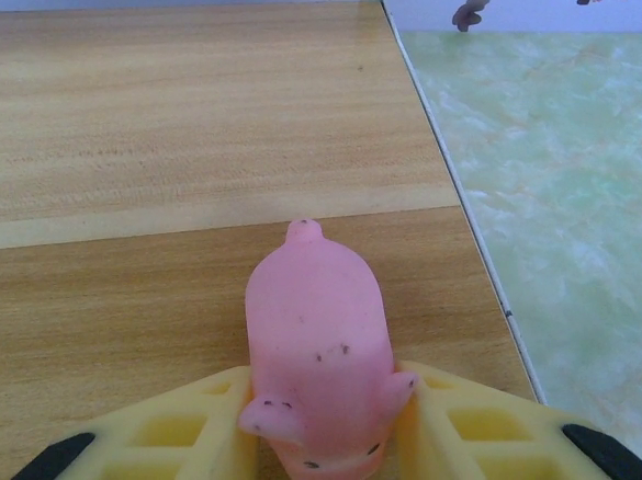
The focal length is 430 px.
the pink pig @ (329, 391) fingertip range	2 cm
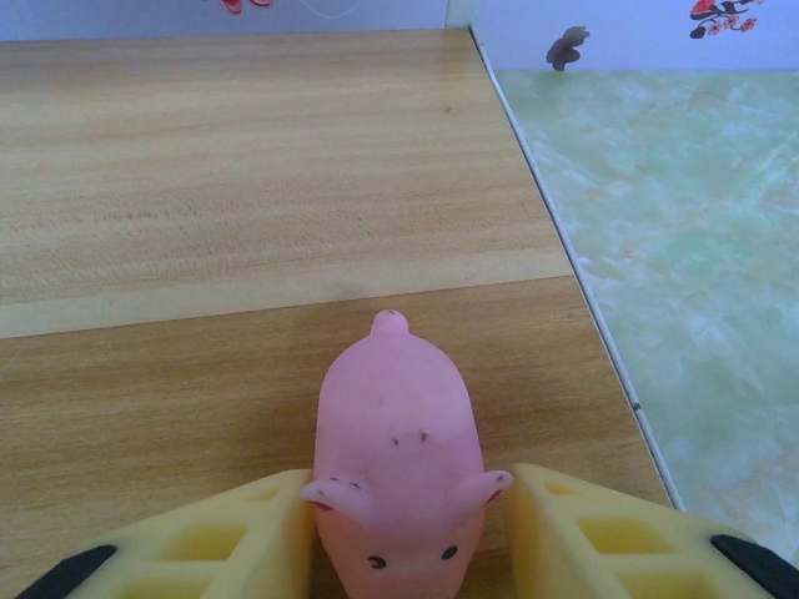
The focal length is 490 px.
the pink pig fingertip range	2 cm
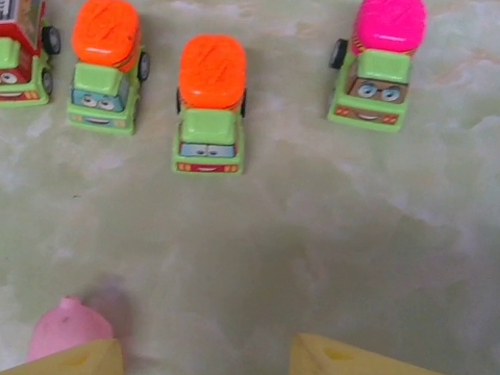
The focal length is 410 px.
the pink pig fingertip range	6 cm
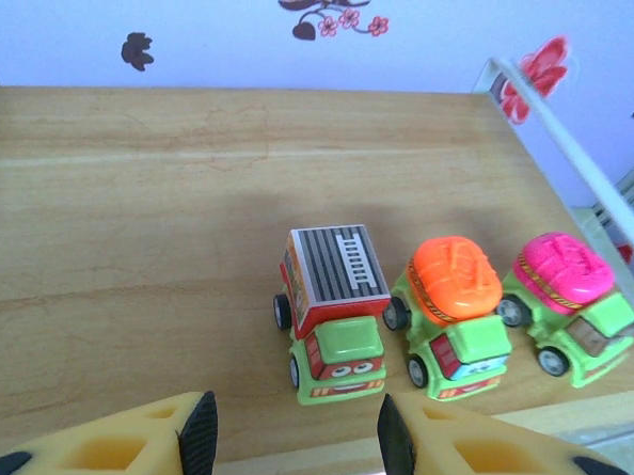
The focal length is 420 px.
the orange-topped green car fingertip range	6 cm
